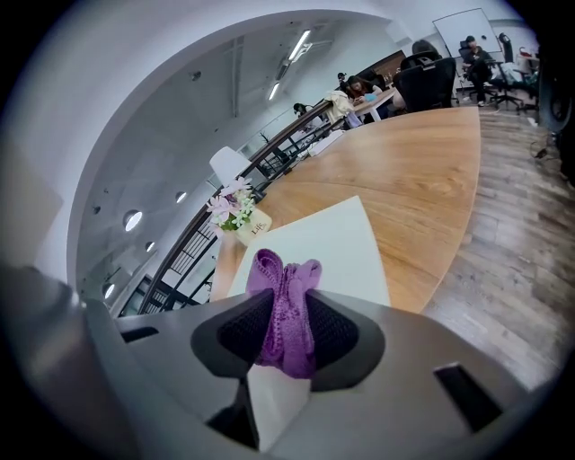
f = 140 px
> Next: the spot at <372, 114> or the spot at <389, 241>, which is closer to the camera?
The spot at <389, 241> is closer.
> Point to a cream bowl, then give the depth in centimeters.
There isn't a cream bowl in this view.
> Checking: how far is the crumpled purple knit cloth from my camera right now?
8.4 centimetres or so.
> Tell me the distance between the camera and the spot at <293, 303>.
Roughly 8.5 centimetres from the viewpoint.
